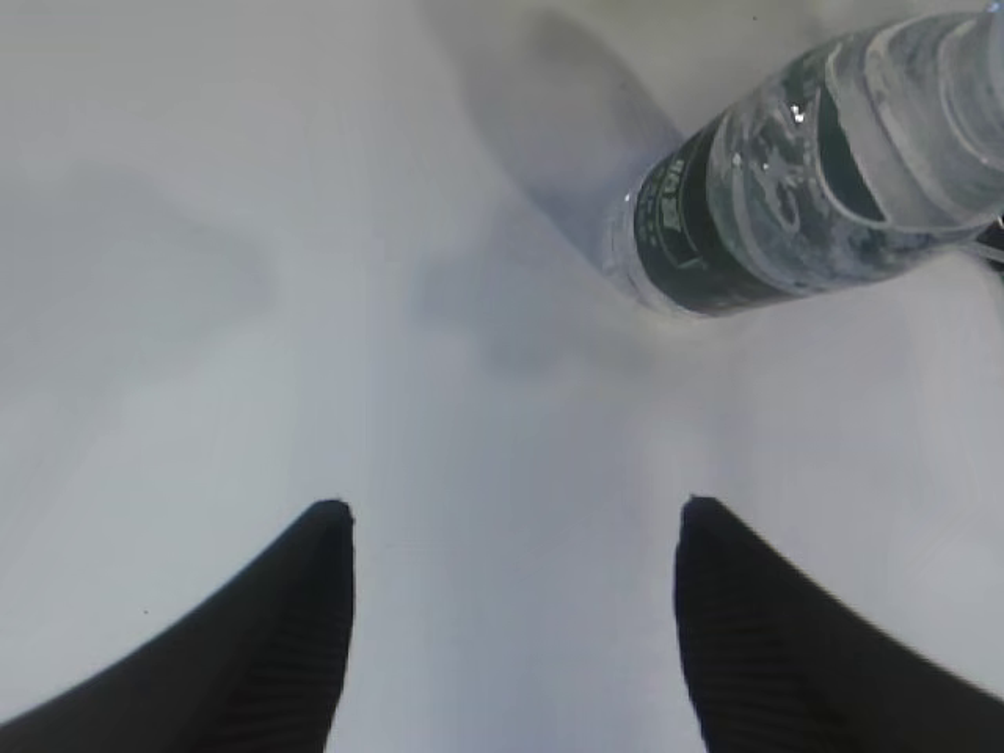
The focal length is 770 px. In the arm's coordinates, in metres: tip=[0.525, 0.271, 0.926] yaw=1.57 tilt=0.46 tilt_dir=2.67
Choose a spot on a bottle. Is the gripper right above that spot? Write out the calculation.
Bottle: at (814, 173)
Where the gripper would land: (414, 459)
Offset right in the picture ≈ 0.075 m
Offset up in the picture ≈ 0.074 m
Picture right, in the arm's axes = (cos(yaw), sin(yaw)) = (cos(1.57), sin(1.57)) = (0.001, 1.000)
Picture up, in the arm's axes = (-sin(yaw), cos(yaw)) = (-1.000, 0.001)
Move = offset right × picture right + offset up × picture up = 0.075 × (0.001, 1.000) + 0.074 × (-1.000, 0.001) = (-0.074, 0.075) m
New position = tip + move = (0.525, 0.271) + (-0.074, 0.075) = (0.451, 0.346) m
Distance to move = √((-0.074)² + 0.075²) = 0.105 m
Lined up (within 0.02 m)? 0.105 ≥ 0.02, so no
